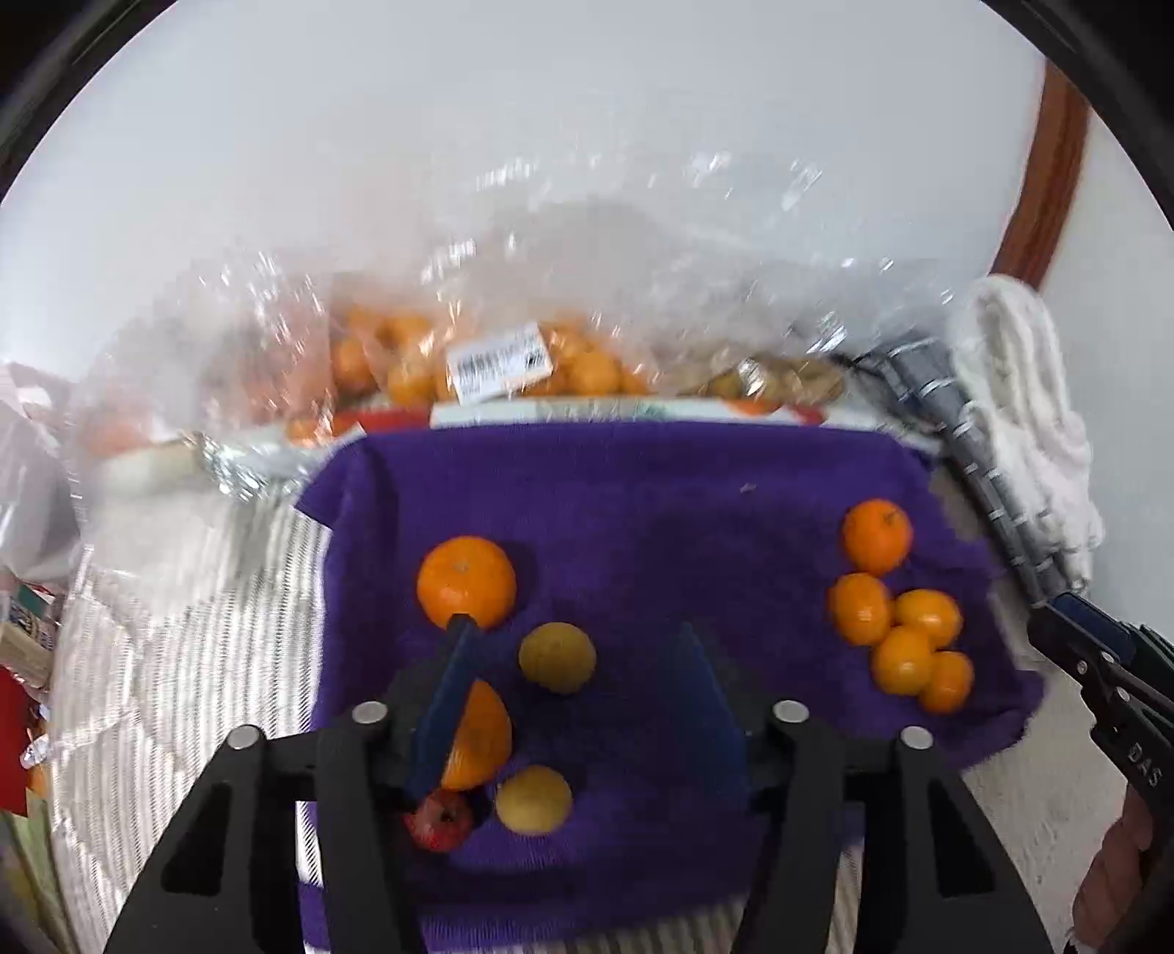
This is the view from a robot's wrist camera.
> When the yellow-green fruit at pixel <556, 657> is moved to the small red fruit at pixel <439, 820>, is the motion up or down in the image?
down
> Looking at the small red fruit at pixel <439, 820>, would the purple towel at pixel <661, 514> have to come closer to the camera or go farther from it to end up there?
closer
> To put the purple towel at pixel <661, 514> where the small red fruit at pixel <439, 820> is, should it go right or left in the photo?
left
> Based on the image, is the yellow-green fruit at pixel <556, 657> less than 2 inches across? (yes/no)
Yes.
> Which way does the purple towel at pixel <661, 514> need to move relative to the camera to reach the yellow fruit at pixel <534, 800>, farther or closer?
closer
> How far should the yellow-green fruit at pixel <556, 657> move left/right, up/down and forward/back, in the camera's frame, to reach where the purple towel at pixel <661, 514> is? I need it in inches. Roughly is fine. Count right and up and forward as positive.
(2, 2, 3)
